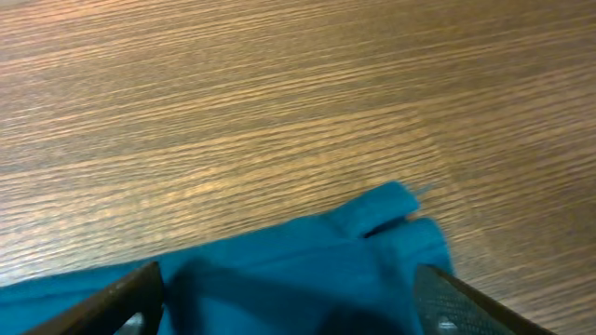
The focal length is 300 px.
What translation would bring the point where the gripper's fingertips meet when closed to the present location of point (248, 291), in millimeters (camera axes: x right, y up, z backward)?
(-18, -13, -19)

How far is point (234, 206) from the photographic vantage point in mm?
126

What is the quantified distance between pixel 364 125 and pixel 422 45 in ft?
0.203

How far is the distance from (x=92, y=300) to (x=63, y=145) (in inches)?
4.03

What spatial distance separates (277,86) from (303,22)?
1.82 inches

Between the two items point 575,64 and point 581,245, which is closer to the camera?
point 581,245

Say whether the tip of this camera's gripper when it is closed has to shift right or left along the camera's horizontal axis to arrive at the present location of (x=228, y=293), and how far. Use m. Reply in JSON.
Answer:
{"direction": "left", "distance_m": 0.025}

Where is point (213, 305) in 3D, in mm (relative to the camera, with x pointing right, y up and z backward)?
(-30, -52, -112)

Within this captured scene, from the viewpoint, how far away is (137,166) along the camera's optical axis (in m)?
0.134

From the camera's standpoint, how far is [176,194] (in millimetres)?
128

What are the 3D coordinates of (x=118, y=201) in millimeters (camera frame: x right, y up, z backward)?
(-75, -15, -127)

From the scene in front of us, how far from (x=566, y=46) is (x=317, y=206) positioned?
0.533 ft

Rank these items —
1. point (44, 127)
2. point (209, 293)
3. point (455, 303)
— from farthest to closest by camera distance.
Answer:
point (44, 127) > point (209, 293) > point (455, 303)

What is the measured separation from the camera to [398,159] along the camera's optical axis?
13.4 centimetres

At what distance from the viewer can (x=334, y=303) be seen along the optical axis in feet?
0.366

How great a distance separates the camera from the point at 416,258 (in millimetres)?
114

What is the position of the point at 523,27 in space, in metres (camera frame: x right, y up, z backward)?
(0.127, 0.078, -0.166)

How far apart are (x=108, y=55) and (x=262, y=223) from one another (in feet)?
0.413

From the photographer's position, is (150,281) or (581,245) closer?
(150,281)

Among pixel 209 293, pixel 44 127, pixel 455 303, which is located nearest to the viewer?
pixel 455 303

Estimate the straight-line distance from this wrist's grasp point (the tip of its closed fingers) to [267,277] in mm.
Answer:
24

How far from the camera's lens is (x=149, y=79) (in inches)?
6.04

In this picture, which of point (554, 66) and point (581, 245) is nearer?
point (581, 245)

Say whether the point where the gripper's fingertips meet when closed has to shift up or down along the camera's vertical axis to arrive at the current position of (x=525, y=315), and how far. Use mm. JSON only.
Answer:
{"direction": "down", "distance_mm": 19}

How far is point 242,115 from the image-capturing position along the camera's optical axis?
0.144 m

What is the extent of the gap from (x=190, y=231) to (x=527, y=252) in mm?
133

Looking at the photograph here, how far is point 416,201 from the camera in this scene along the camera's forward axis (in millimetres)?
124
